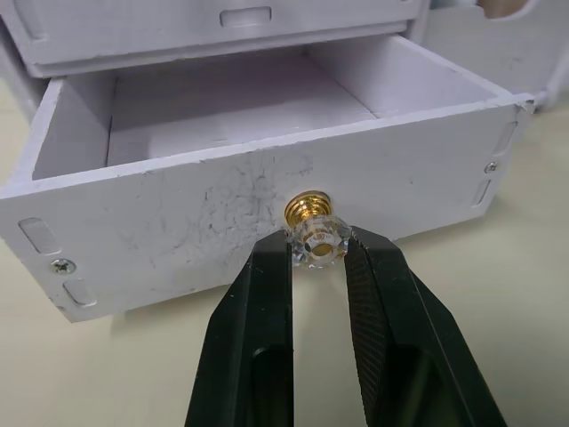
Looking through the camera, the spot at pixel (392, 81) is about 16 centimeters away.
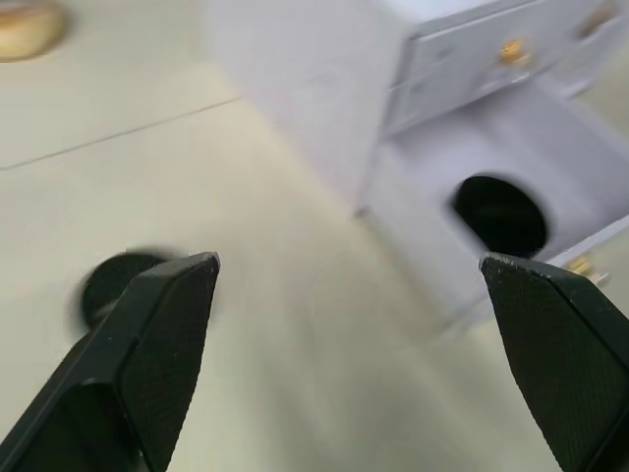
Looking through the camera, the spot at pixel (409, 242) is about 21 centimeters away.
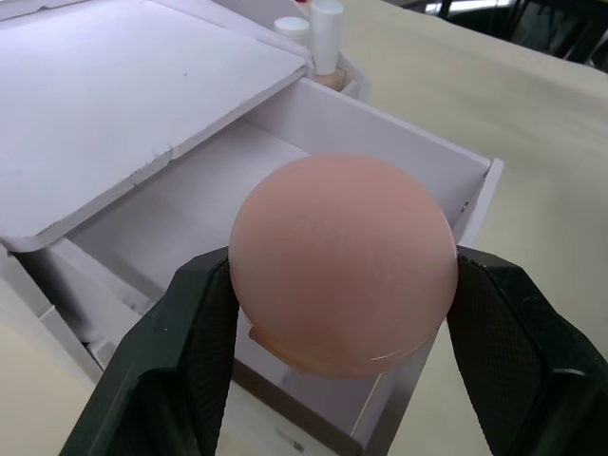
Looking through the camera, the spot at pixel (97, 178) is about 13 centimeters away.
